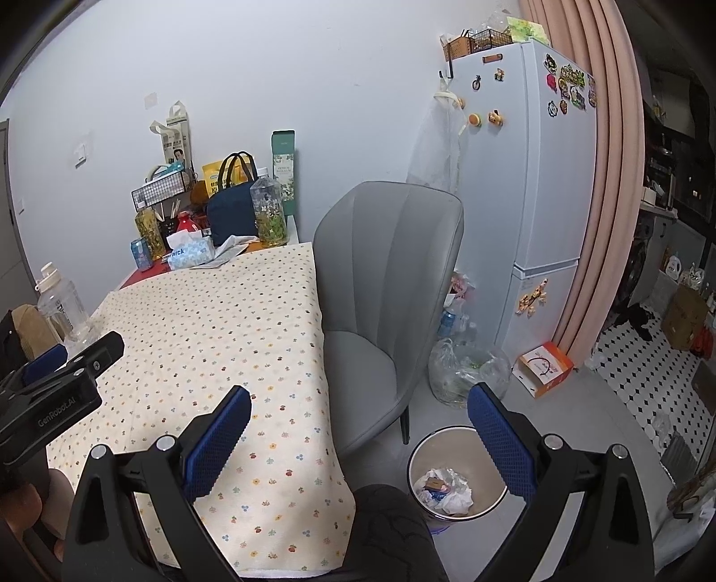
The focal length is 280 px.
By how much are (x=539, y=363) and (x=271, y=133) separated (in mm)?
1561

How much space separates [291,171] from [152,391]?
91.7 centimetres

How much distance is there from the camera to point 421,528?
314 mm

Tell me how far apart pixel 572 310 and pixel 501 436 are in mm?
1399

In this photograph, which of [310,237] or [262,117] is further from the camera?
[310,237]

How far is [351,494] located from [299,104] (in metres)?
1.217

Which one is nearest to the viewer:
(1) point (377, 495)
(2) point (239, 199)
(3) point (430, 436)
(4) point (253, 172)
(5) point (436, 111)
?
(1) point (377, 495)

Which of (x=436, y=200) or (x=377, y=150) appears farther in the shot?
(x=377, y=150)

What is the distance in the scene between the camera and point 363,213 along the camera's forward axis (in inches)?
29.32

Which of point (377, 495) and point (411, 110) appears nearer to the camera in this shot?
point (377, 495)

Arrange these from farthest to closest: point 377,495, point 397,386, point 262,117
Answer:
1. point 262,117
2. point 397,386
3. point 377,495

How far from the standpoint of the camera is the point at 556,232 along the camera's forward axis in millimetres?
815

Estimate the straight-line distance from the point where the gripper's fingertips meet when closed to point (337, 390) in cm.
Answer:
59.0

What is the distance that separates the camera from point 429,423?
1.035 m

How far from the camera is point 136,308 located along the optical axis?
53.1 cm

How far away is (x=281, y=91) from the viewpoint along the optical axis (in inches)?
32.21

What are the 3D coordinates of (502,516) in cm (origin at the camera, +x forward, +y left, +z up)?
(64.7, -50.6, -73.2)

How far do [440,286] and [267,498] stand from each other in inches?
17.70

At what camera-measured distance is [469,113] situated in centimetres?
83.8

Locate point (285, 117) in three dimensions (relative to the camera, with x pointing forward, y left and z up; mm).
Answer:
(887, 290, 764)

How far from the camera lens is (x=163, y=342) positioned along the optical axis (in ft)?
1.376

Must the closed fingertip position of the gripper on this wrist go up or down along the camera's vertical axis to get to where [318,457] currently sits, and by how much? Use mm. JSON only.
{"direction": "down", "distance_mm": 122}

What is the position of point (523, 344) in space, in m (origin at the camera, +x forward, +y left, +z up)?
(1.119, -0.781, -0.176)

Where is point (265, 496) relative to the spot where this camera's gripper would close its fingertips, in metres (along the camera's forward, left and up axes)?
(0.084, 0.092, -0.151)

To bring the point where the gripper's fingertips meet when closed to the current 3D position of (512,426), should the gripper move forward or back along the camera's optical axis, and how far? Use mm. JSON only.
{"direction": "back", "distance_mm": 55}

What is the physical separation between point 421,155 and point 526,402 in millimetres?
1214

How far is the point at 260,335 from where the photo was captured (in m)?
0.425
